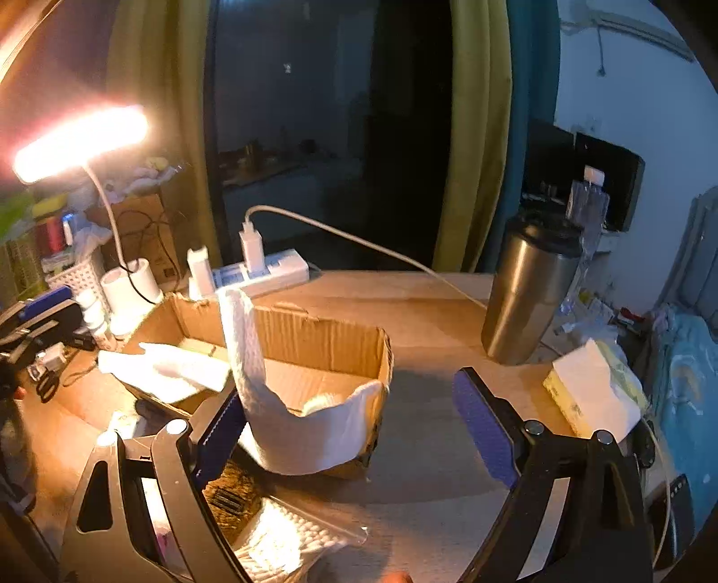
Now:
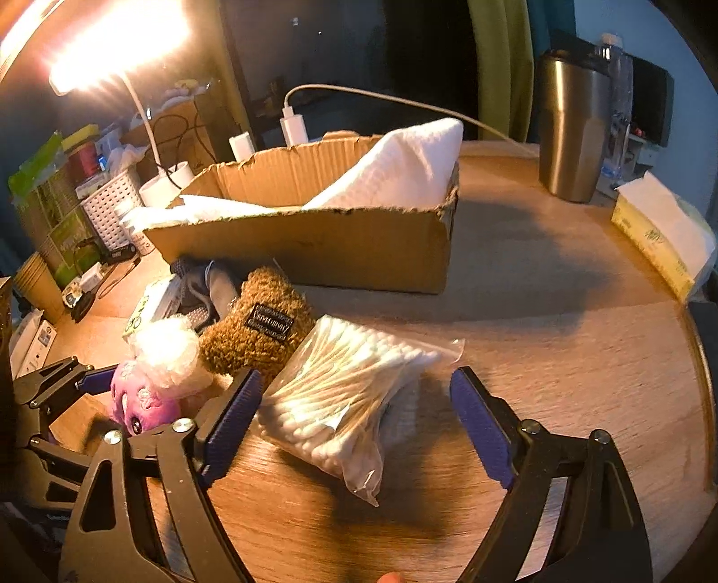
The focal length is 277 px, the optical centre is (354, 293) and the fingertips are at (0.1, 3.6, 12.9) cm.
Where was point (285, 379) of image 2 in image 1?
[240, 543]
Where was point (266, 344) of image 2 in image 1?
[227, 518]
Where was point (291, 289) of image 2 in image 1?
[242, 476]
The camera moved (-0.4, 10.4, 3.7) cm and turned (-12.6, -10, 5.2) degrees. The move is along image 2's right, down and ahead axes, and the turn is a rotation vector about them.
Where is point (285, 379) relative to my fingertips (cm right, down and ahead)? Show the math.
Same point in image 1: (240, 543)
Lens distortion: too large to triangulate
Estimated depth ~ 12.0 cm
Right of the camera ~ -3.2 cm
Down from the camera ~ 4.0 cm
From the fingertips = (right, down, depth) - fingertips = (-3.2, 4.0, 12.0) - (0.1, 3.6, 12.9) = (-3.3, 0.4, -0.9) cm
Would the fingertips close on that exact spot? maybe
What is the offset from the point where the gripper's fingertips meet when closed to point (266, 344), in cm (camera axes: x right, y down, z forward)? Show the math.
Same point in image 1: (227, 518)
Lens distortion: too large to triangulate
Estimated depth ~ 13.6 cm
Right of the camera ~ -4.5 cm
Down from the camera ~ 2.6 cm
From the fingertips = (right, down, depth) - fingertips = (-4.5, 2.6, 13.6) - (0.1, 3.6, 12.9) = (-4.6, -1.0, 0.7) cm
Would the fingertips close on that exact spot? maybe
